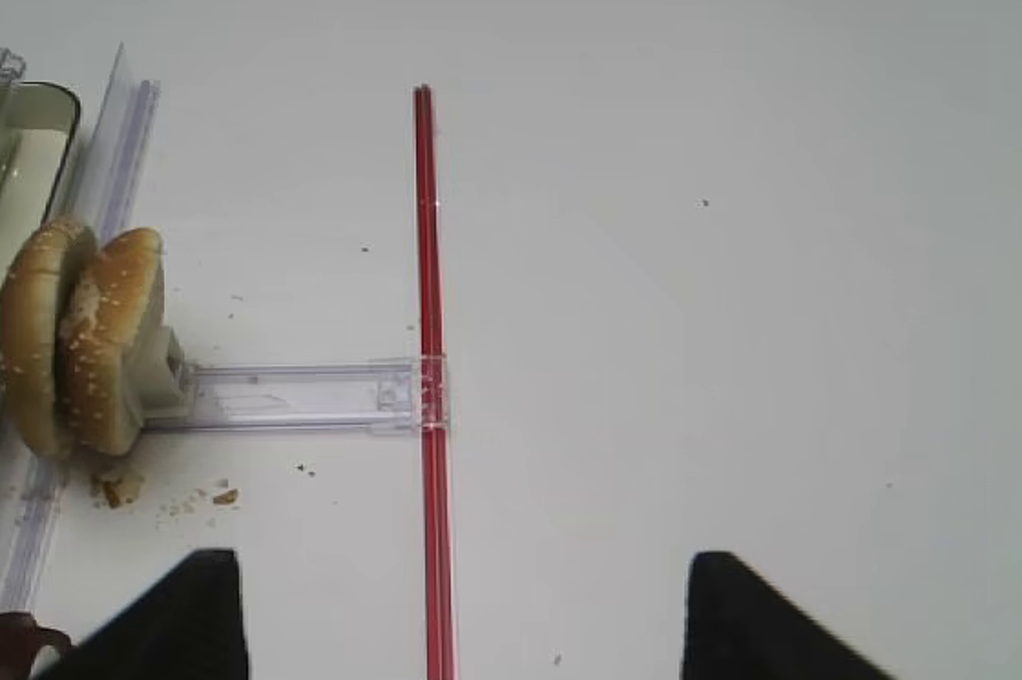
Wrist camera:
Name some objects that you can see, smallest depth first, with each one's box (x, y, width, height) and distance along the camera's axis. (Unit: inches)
sesame burger bun: [58, 228, 106, 228]; 12.8 in
clear plastic rail: [146, 357, 301, 75]; 16.0 in

